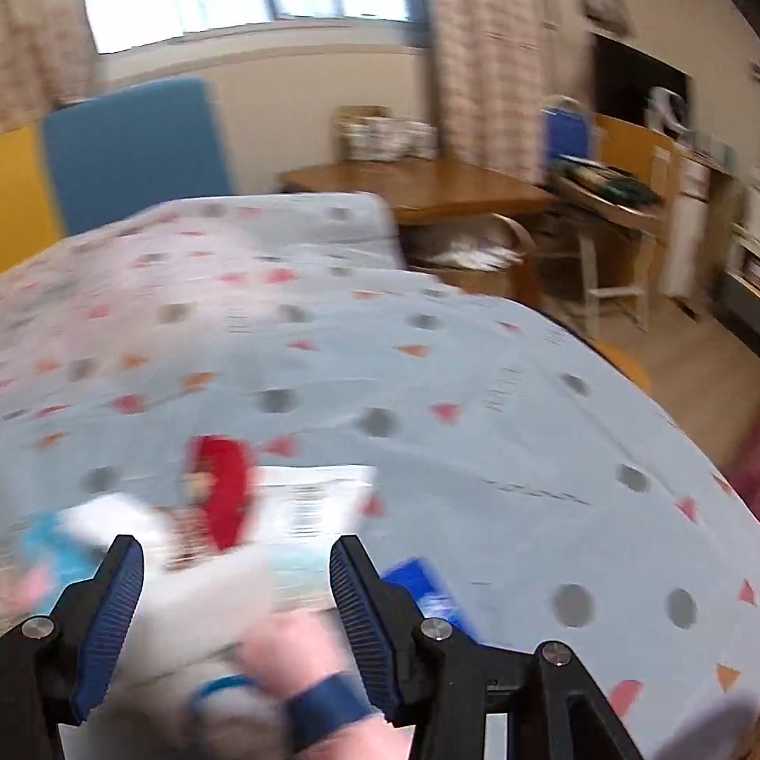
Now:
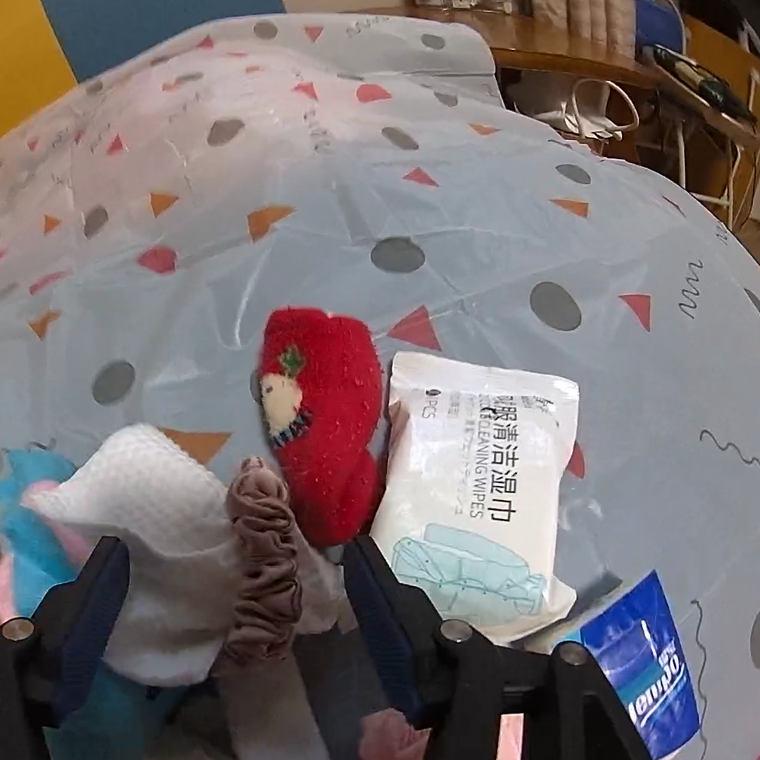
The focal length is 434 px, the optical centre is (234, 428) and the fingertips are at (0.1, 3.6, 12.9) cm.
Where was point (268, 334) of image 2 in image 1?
[193, 451]
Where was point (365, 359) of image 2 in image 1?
[247, 463]
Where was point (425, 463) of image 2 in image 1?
[270, 517]
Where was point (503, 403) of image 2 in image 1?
[322, 484]
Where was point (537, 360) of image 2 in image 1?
[358, 456]
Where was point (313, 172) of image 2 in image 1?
[229, 347]
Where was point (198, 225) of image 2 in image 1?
[154, 382]
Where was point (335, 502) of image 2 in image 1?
[222, 536]
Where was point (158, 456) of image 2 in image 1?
[130, 505]
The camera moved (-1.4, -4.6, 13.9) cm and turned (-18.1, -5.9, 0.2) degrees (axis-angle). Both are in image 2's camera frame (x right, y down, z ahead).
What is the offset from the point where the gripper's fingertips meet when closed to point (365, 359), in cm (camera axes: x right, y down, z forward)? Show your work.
In image 1: (247, 463)
Lens distortion: too large to triangulate
Depth by eye ~ 16.2 cm
Right of the camera ~ 5.1 cm
Down from the camera ~ -2.7 cm
From the fingertips = (right, down, depth) - fingertips = (5.1, -2.7, 16.2) - (0.1, 3.6, 12.9) = (5.0, -6.3, 3.3) cm
Is that point where the fingertips would close? no
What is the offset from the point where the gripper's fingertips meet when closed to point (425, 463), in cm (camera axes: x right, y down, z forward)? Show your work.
In image 1: (270, 517)
Lens distortion: too large to triangulate
Depth by eye ~ 13.9 cm
Right of the camera ~ 6.6 cm
Down from the camera ~ 1.2 cm
From the fingertips = (right, down, depth) - fingertips = (6.6, 1.2, 13.9) - (0.1, 3.6, 12.9) = (6.5, -2.4, 1.0) cm
Is that point where the fingertips would close? no
